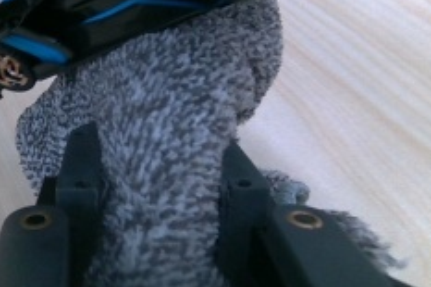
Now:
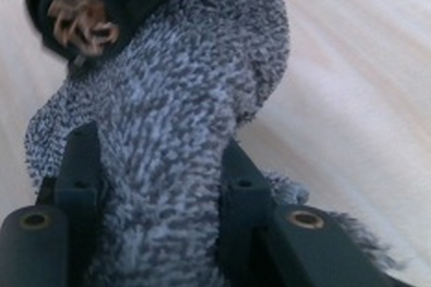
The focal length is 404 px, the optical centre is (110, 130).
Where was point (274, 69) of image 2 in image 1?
on the gripper
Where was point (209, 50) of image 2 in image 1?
moved
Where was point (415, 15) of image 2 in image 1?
[323, 47]
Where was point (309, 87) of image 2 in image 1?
hidden
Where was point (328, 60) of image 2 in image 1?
hidden
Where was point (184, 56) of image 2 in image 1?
moved
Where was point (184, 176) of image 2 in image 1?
moved
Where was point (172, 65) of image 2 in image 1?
moved
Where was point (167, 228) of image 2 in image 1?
moved
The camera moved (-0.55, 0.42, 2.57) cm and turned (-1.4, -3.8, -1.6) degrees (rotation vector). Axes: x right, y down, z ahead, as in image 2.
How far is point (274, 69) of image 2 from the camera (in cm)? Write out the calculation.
Match in image 1: it moves with the camera, so can't triangulate
Depth by eye ≈ 8.9 cm
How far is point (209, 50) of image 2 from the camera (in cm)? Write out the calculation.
Match in image 1: it moved, so can't triangulate
Depth by eye ≈ 8.2 cm
